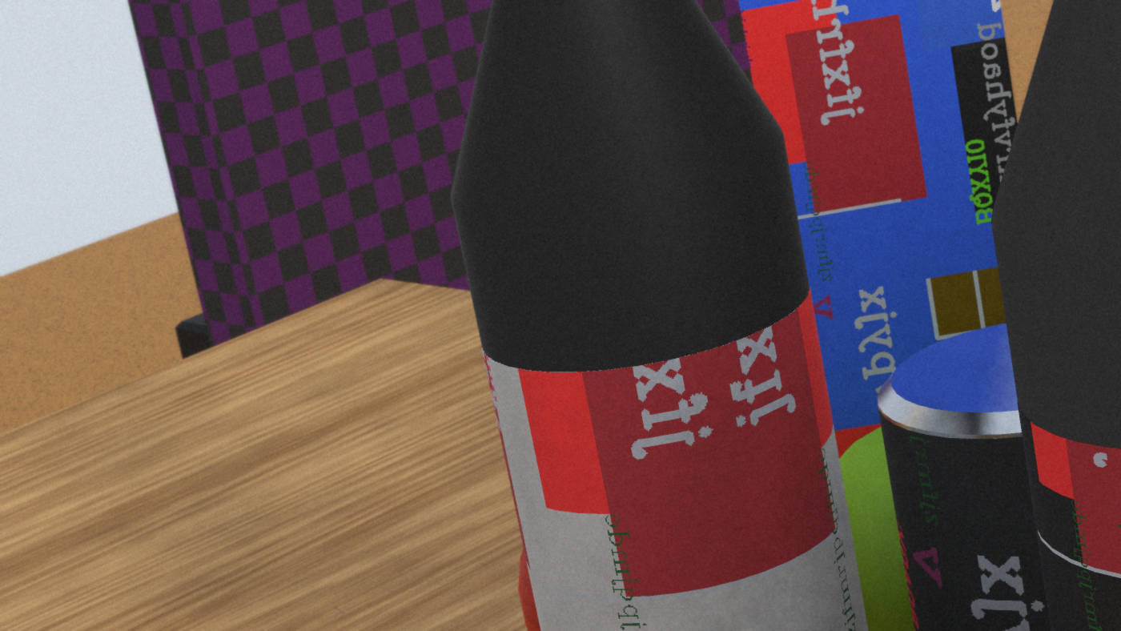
Q: please estimate depth for point [547, 420]
Report lengths in cm.
A: About 56.5 centimetres.
Q: Tell me the distance from the viewpoint to point [910, 584]. Report lengths in cm.
A: Roughly 63.9 centimetres.
Q: Point [596, 523] further away than point [836, 415]?
A: No.
Q: Camera distance of point [949, 500] in cm?
A: I'd say 60.9 centimetres.
